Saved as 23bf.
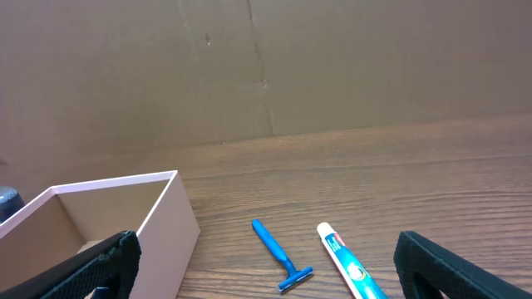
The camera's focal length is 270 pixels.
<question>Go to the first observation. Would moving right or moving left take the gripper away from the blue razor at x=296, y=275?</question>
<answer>Left</answer>
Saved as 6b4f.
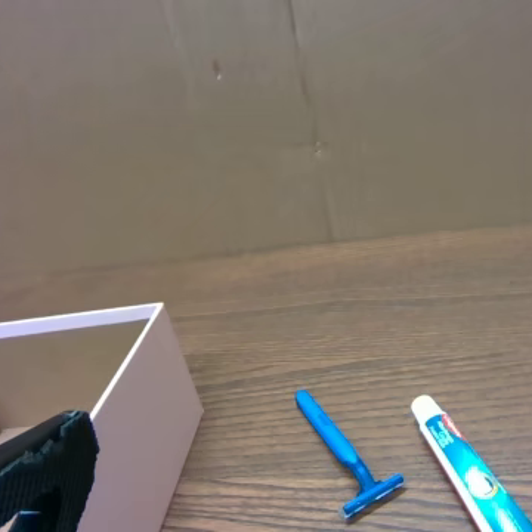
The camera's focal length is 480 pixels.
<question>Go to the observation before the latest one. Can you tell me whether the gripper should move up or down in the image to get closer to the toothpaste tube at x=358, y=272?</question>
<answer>Down</answer>
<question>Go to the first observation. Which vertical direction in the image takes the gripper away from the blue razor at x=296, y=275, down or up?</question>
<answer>Up</answer>
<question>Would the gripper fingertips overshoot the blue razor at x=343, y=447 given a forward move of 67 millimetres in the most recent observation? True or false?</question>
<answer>False</answer>
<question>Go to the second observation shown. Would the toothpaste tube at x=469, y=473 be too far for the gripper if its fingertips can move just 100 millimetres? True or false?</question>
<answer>True</answer>
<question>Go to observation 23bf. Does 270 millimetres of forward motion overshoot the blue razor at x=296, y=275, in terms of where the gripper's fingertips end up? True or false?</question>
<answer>True</answer>
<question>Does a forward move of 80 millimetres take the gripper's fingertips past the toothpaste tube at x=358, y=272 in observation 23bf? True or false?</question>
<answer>False</answer>
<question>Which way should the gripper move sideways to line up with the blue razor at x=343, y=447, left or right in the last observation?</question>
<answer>Right</answer>
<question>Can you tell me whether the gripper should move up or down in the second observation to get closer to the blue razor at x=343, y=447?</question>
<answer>Down</answer>
